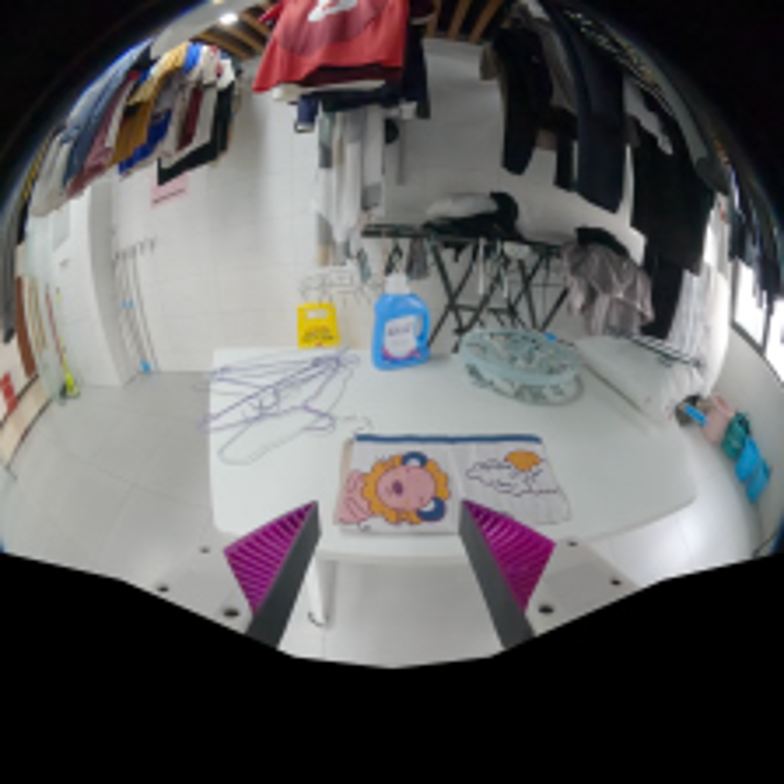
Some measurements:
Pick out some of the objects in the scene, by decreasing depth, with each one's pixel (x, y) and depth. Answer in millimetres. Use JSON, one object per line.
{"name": "black folding rack", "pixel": [509, 309], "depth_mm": 1747}
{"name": "yellow box", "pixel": [316, 323], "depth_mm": 1684}
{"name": "white folded cloth", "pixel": [463, 204], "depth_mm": 1250}
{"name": "blue detergent bottle", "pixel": [397, 337], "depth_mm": 729}
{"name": "light blue plastic basket", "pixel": [523, 365], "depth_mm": 721}
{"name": "purple clothes hanger", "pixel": [260, 386], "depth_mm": 677}
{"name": "cartoon lion zipper pouch", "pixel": [390, 484], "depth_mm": 441}

